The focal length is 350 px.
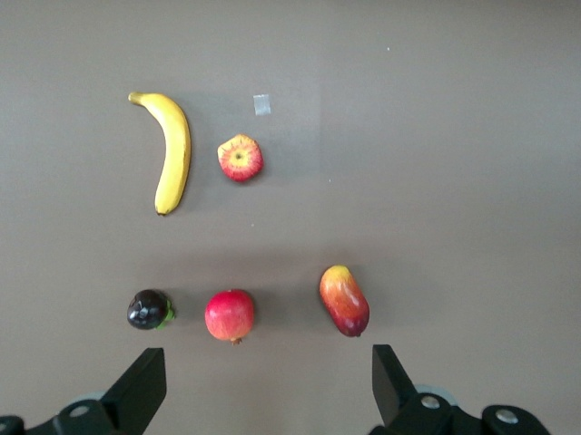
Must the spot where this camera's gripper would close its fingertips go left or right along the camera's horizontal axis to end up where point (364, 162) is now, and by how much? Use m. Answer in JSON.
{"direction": "right", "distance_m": 0.126}

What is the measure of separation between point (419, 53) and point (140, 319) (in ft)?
1.954

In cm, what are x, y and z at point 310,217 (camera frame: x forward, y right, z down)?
(58.2, 2.9, -0.6)

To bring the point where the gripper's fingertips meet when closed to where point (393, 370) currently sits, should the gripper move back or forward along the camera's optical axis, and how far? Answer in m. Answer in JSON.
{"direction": "back", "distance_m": 0.040}

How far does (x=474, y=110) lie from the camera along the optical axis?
564mm

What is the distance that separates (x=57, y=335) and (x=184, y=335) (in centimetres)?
21.7

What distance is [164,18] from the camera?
52.6cm

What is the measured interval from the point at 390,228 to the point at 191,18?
0.455m

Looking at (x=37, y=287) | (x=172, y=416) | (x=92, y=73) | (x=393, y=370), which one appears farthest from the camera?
(x=172, y=416)

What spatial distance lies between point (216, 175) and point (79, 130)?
22.4cm

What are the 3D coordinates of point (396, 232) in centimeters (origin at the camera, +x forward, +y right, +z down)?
(59.0, 17.3, 1.9)

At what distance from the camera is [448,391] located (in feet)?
2.100

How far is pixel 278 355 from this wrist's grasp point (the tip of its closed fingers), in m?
0.486

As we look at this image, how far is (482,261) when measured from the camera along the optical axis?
0.603m

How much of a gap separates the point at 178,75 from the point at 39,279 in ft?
1.340

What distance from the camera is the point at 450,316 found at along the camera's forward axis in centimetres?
61.7

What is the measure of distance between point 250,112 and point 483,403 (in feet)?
2.188

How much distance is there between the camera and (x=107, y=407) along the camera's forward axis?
0.365 feet

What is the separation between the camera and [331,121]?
0.559 meters

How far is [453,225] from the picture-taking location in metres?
0.591

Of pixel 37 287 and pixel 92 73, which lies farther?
pixel 37 287

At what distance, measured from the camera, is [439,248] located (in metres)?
0.597

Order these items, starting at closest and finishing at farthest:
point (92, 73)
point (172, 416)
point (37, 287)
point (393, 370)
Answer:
point (393, 370) → point (92, 73) → point (37, 287) → point (172, 416)

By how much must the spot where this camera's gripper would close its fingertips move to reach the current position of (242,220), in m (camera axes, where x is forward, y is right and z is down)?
(0.415, -0.073, -0.063)

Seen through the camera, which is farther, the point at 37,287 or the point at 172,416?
the point at 172,416

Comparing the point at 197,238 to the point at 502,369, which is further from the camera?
the point at 502,369

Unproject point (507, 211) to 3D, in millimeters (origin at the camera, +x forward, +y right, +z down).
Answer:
(591, 363, -17)
